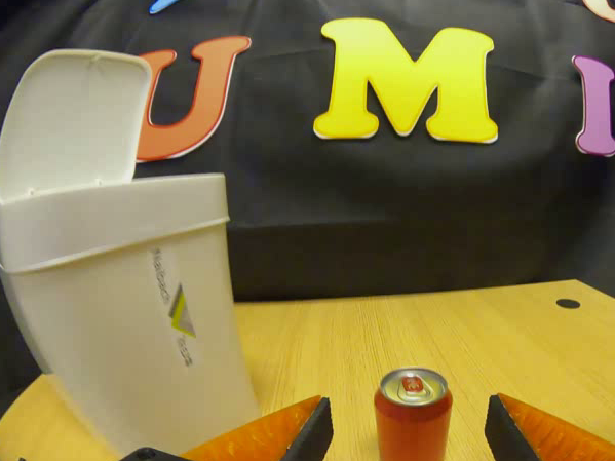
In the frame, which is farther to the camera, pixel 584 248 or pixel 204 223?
pixel 584 248

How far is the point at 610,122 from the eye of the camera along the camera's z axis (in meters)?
0.47

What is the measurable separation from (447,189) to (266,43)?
491mm

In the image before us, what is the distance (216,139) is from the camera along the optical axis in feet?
1.91

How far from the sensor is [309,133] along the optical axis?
565 millimetres

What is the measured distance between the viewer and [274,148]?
1.886ft

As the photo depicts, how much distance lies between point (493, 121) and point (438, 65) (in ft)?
0.54

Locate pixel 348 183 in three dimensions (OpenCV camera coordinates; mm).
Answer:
(69, -95, 572)

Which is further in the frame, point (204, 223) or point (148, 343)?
point (204, 223)

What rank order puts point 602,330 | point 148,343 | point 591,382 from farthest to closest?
point 602,330 → point 591,382 → point 148,343

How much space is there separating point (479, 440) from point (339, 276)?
44.4 cm

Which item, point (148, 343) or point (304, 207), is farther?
point (304, 207)

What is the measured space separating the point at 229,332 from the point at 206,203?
13.6 cm

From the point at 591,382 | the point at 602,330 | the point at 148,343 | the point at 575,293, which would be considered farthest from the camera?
the point at 575,293

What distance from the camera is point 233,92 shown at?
57.3 cm

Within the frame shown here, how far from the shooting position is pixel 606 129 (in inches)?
18.70

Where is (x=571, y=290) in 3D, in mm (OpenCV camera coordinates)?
(566, 138, 532)

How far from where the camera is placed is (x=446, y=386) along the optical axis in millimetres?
194

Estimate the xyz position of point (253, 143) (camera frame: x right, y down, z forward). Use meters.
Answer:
(-0.107, -0.178, 0.577)

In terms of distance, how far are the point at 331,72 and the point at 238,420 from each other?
0.62 meters

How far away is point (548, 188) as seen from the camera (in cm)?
53.2

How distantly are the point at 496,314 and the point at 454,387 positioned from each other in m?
0.24

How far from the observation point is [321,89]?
1.819 ft
